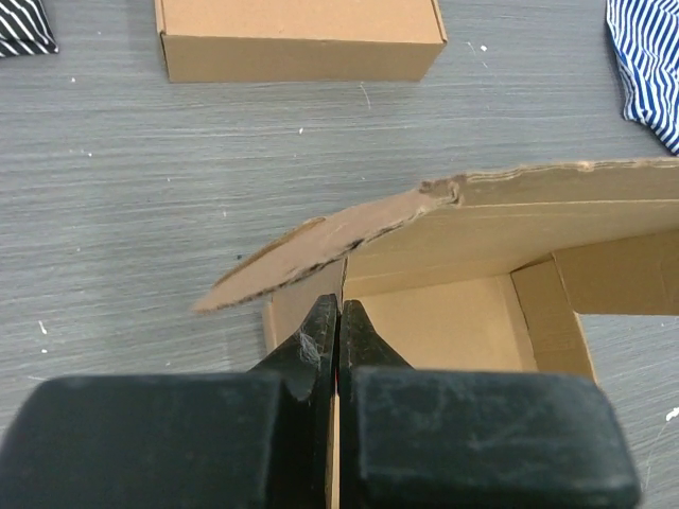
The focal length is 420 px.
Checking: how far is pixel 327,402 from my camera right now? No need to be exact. About 8 centimeters.
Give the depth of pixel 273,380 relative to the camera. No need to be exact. It's roughly 4 centimeters from the lens.
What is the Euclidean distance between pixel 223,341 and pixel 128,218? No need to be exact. They're about 13 centimeters apart.
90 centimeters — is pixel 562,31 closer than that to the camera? Yes
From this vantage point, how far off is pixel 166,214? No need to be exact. Estimated at 35 centimeters.
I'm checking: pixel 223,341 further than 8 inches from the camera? Yes
